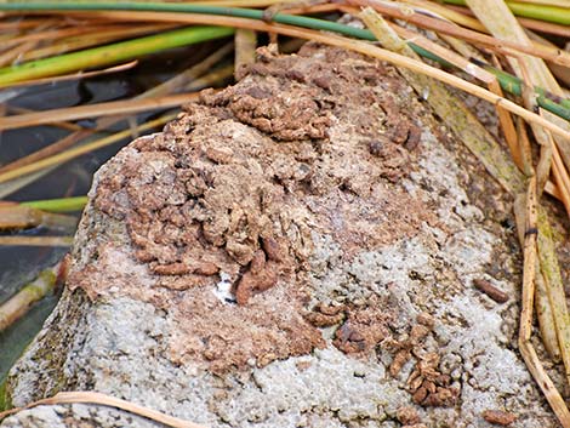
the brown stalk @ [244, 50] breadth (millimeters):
14
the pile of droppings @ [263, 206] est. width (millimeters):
185
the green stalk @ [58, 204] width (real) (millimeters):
8
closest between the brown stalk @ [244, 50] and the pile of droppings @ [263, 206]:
pile of droppings
